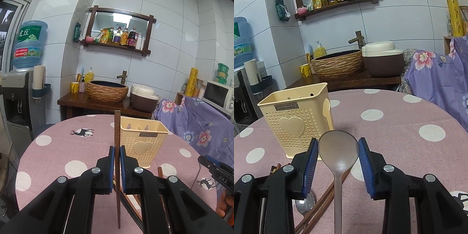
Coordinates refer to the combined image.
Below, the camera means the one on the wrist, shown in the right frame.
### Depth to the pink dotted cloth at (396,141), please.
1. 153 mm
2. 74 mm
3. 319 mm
3. 319 mm

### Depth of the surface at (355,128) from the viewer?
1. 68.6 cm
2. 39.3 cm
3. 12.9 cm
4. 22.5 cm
2. 39.3 cm

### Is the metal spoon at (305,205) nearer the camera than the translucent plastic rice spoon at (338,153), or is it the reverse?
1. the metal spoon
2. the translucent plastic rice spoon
2. the translucent plastic rice spoon

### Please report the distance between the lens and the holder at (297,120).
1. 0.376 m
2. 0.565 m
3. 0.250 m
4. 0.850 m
3. 0.250 m

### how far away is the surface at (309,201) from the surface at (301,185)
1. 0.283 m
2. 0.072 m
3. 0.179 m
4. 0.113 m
3. 0.179 m

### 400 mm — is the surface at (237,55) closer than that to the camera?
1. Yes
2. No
2. No

